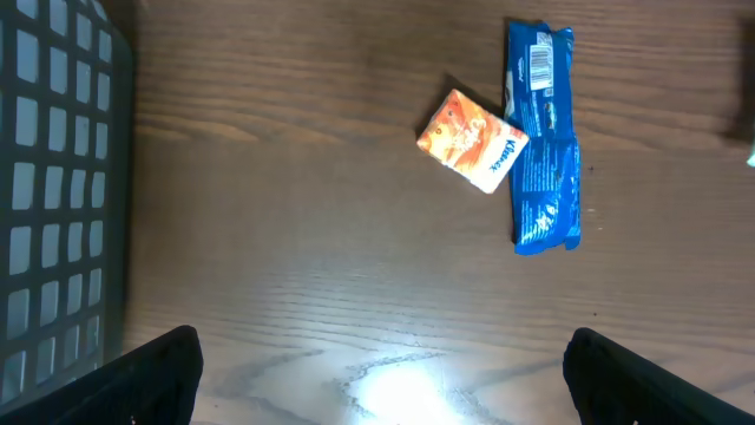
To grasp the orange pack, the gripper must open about 51 mm.
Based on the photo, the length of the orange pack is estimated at 72 mm.
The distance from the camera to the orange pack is 299 mm.
